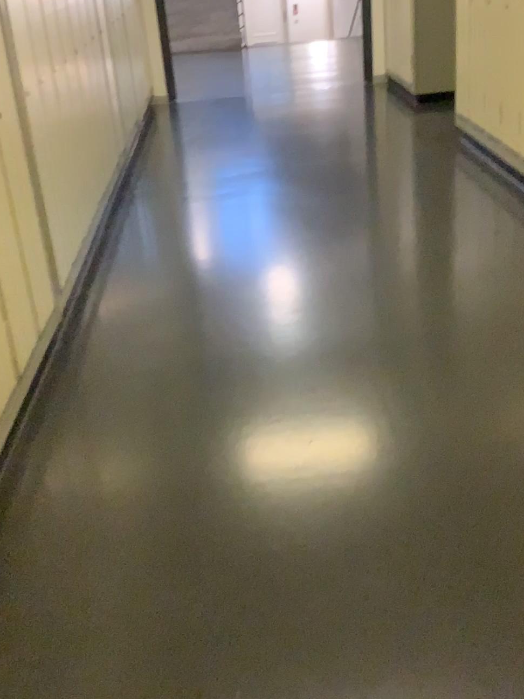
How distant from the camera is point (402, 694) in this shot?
1811 mm

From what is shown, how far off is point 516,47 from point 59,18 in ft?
7.89

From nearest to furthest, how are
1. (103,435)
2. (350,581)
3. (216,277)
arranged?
(350,581), (103,435), (216,277)

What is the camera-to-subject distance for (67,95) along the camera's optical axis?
3.98 metres

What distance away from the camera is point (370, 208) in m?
4.72

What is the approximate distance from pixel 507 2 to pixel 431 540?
3496 mm

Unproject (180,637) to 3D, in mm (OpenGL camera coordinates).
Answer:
(-185, -651, -2013)

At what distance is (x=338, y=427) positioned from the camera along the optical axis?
2749 mm

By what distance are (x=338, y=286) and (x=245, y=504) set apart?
1.59 m

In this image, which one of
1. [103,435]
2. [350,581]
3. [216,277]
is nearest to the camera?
[350,581]

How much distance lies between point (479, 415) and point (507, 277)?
1164 mm

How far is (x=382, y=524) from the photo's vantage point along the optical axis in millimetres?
2300

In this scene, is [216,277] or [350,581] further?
[216,277]

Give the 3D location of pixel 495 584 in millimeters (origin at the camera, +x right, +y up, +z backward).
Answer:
(551, -553, -2062)

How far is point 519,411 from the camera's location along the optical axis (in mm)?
2727

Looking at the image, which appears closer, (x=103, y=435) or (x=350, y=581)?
(x=350, y=581)

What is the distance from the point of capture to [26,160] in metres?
3.12

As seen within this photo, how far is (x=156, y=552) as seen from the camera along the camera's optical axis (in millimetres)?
2284

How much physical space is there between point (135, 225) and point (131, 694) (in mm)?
3244

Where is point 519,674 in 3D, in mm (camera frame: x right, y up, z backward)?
(533, -669, -1821)

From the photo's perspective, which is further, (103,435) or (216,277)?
(216,277)

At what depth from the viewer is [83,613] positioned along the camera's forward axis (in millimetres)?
2105

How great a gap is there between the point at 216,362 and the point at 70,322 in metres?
0.77
